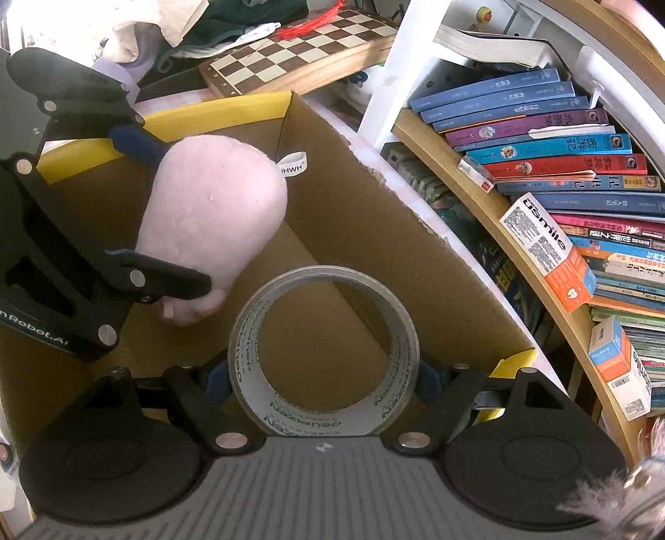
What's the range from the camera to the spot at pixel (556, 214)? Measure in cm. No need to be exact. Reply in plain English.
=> From the lens, the spot at pixel (556, 214) is about 30 cm away.
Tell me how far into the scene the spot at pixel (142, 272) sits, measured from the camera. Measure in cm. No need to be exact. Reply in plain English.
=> The z-distance from the camera to the spot at pixel (142, 272) is 10 cm.
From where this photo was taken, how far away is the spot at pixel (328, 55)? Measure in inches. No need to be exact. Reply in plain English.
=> Measured from the camera, the spot at pixel (328, 55) is 13 in away.
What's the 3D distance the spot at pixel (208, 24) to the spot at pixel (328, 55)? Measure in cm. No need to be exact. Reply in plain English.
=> The spot at pixel (208, 24) and the spot at pixel (328, 55) are 21 cm apart.
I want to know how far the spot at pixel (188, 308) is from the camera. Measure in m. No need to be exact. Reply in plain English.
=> The spot at pixel (188, 308) lies at roughly 0.15 m from the camera.
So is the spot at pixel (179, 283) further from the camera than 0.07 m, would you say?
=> Yep.
